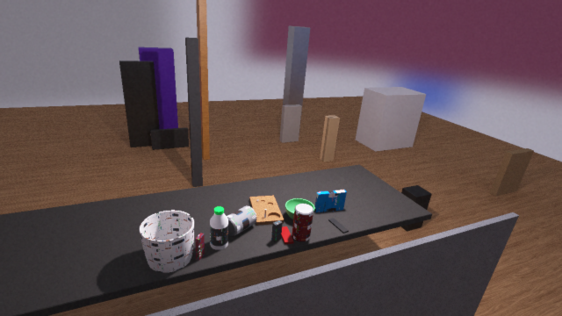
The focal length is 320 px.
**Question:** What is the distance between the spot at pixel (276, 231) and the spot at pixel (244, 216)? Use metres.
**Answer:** 0.13m

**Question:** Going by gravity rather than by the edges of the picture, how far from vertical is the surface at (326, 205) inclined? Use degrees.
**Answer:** 0 degrees

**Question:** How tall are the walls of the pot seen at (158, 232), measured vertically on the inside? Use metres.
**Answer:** 0.12m

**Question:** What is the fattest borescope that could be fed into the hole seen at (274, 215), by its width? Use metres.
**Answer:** 0.05m

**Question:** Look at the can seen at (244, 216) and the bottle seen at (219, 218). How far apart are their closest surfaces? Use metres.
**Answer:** 0.02m

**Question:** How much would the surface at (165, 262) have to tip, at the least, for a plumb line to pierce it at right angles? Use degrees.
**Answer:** 83 degrees

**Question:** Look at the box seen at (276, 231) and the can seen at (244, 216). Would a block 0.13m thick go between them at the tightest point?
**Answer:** no

